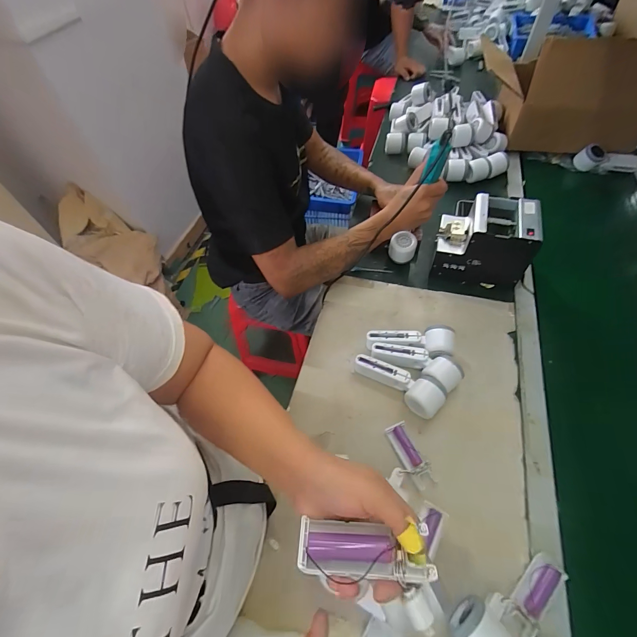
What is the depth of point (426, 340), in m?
0.610
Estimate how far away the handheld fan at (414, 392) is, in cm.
59.8
